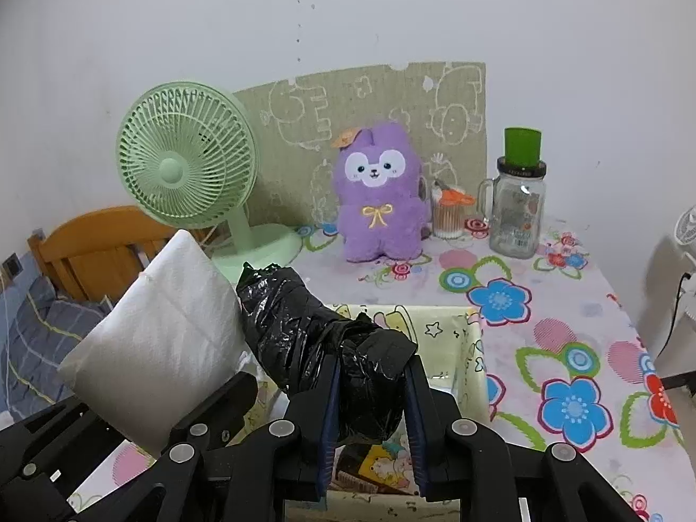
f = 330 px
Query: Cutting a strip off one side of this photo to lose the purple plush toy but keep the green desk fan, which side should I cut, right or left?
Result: Right
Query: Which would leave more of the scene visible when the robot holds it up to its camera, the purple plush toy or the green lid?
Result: The green lid
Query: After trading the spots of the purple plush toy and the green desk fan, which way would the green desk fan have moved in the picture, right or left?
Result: Right
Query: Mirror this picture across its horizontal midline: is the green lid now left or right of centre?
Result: Right
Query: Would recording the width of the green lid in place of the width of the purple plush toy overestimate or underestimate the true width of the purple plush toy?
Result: Underestimate
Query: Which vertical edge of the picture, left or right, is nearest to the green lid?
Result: Right
